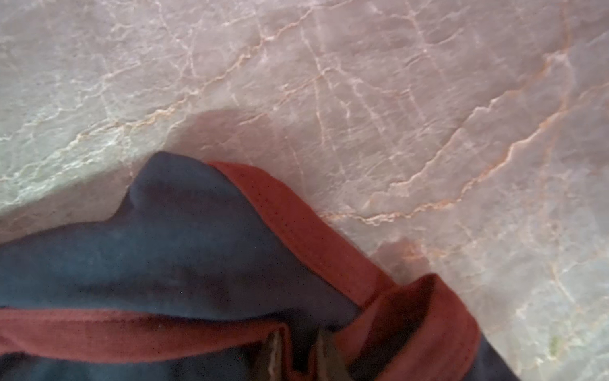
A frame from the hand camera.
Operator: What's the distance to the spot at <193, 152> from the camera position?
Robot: Approx. 10.8 centimeters.
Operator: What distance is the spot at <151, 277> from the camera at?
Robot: Approx. 9.4 centimeters.
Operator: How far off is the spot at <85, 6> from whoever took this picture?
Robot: Approx. 10.6 centimeters.
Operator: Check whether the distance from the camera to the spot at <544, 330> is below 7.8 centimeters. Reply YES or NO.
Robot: NO.
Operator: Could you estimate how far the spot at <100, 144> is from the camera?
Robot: Approx. 10.5 centimeters.
